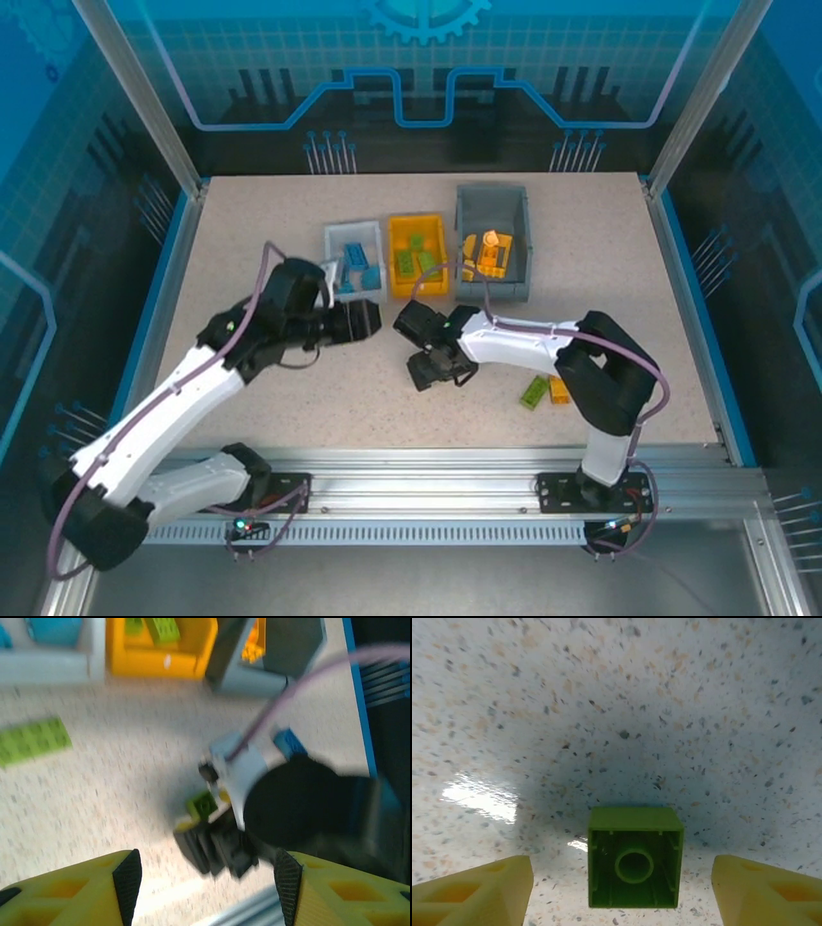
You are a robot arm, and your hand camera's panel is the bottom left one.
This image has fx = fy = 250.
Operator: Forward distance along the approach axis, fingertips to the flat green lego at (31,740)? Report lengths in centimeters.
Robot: 15.4 centimeters
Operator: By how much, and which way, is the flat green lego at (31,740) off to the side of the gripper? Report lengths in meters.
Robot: 0.171 meters left
